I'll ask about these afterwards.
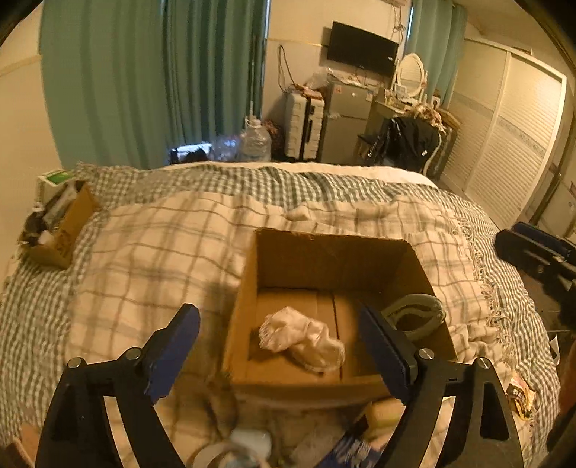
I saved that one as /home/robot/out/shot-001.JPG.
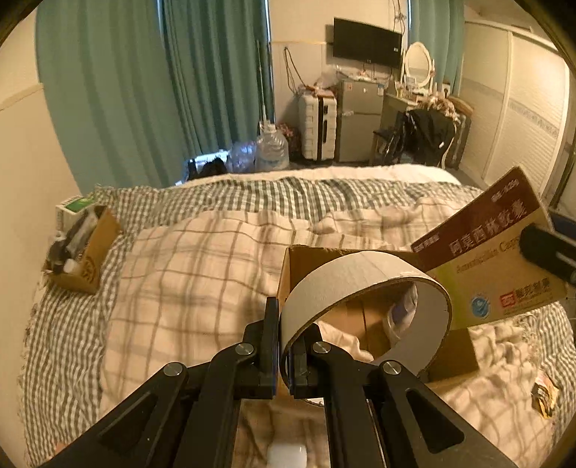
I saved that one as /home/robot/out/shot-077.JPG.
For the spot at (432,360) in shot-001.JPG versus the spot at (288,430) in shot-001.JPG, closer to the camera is the spot at (432,360) in shot-001.JPG.
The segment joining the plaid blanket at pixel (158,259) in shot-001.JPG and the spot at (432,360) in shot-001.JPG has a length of 33 cm.
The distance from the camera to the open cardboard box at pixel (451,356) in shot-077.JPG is 19 cm.
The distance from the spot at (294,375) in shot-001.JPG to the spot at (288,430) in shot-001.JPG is 7 cm.
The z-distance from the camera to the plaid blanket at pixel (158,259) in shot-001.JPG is 29 cm.
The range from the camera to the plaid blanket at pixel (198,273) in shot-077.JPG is 32 cm.
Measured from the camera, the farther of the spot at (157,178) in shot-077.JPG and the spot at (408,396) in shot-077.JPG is the spot at (157,178) in shot-077.JPG.
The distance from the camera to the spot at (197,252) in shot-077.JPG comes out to 35 cm.
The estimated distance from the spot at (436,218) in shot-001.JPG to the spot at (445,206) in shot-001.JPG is 13 cm.
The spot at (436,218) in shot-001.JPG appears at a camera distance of 45 cm.
